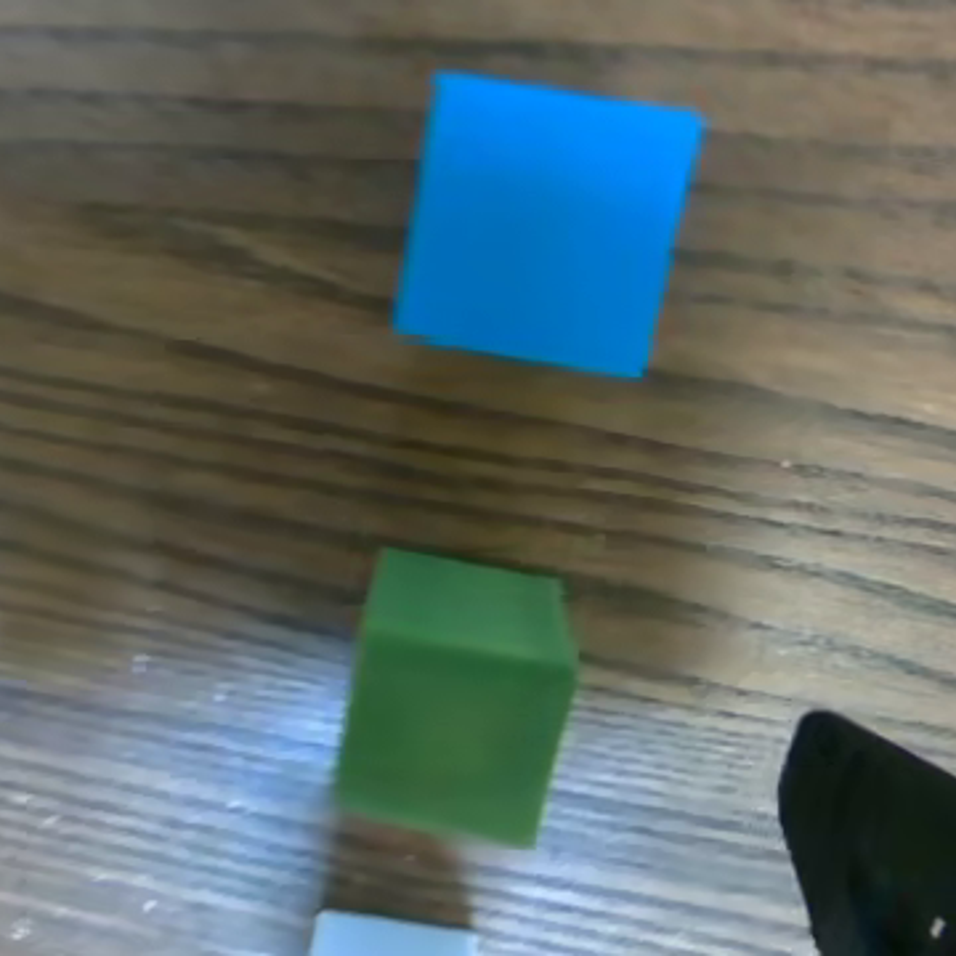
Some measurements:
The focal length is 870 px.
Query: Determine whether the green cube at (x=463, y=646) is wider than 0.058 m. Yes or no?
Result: no
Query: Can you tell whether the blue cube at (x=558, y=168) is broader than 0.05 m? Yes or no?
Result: no
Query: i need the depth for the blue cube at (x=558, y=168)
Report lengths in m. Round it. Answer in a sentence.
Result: It's 0.08 m away.
